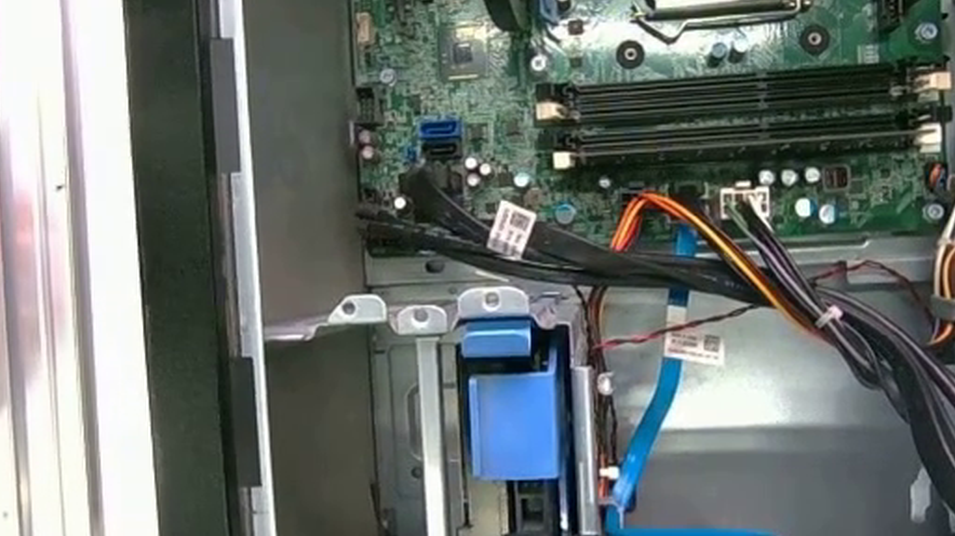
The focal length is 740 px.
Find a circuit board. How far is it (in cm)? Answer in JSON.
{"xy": [436, 60], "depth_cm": 32.5}
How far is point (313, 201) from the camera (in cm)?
25.8
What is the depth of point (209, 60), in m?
0.176
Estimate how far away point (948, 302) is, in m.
0.276
